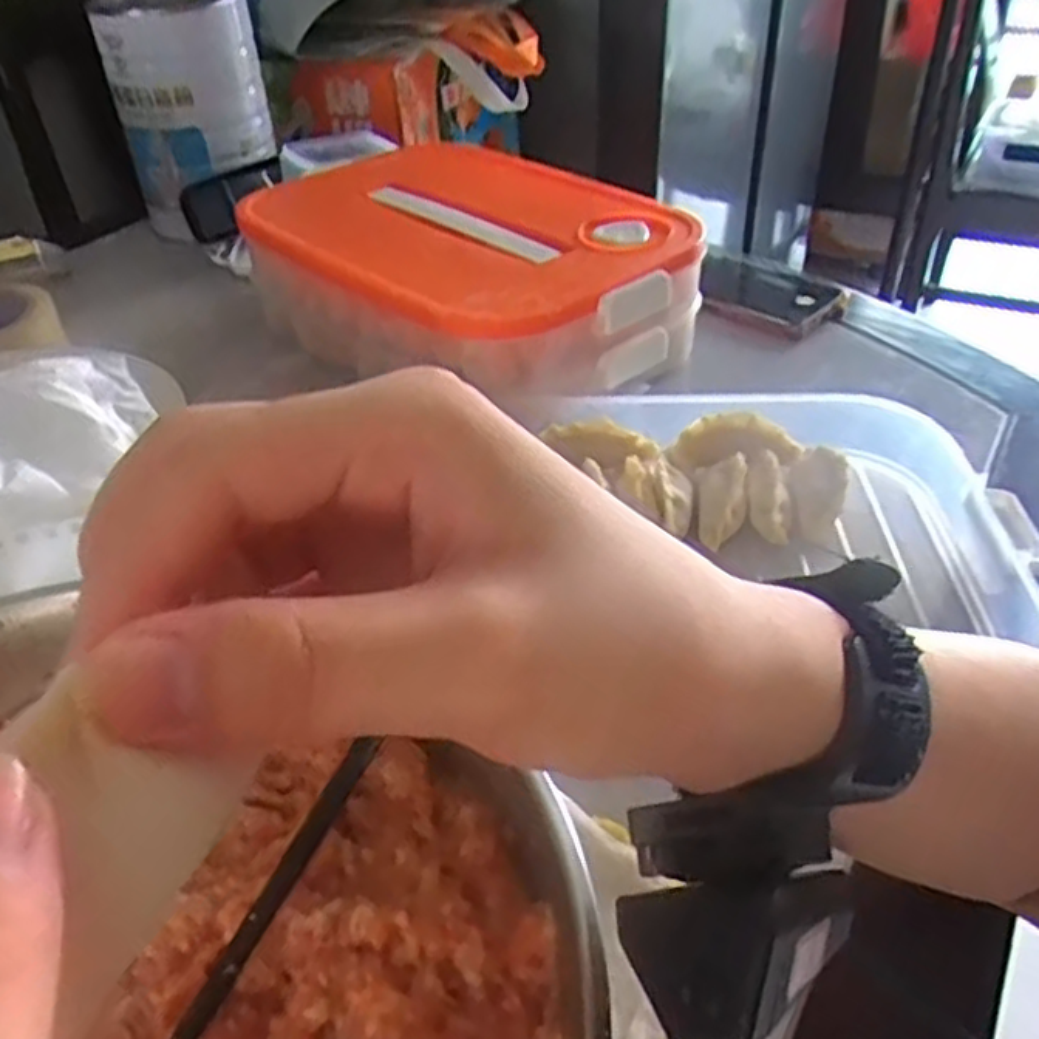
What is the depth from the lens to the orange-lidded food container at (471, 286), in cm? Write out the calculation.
Edges: (237, 226), (700, 290)
Real size across the line of sight ≈ 31.9 cm
Apparent size = √((700 - 237)² + (290 - 226)²) = 467 px
Focal length ≈ 920 px
Depth = focal length · real size / apparent size = 920 · 31.9 / 467 = 62.8 cm
